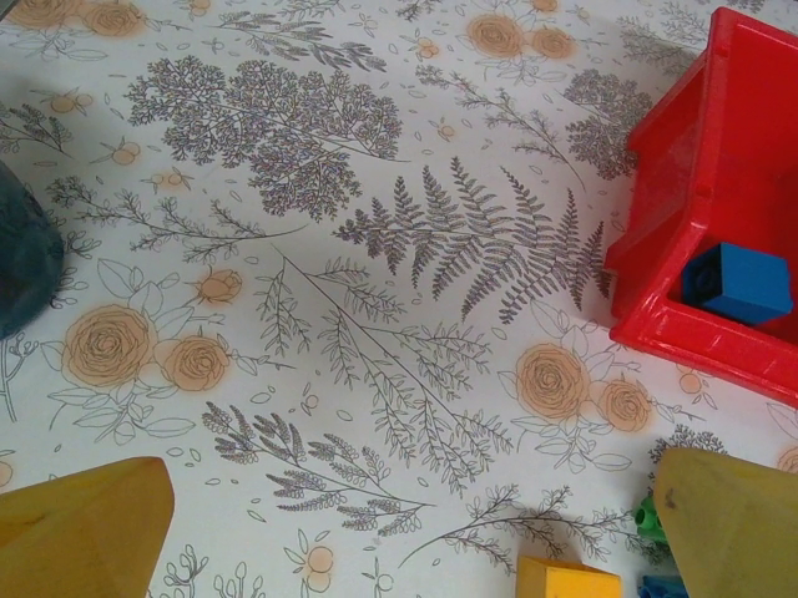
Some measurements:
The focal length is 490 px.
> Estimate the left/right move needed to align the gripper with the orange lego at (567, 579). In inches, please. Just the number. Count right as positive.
+2.5
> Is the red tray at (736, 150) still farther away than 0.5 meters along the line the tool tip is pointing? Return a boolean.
False
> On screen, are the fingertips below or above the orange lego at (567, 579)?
Above
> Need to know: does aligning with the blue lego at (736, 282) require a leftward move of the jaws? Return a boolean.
False
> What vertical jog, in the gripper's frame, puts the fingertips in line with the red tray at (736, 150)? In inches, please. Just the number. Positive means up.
+0.9
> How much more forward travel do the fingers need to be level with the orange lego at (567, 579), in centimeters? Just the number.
5.3
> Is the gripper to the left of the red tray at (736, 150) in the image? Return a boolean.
True
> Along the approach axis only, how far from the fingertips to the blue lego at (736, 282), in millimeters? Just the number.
159
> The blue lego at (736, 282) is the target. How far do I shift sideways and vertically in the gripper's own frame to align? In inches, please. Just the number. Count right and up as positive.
[+6.7, -1.1]
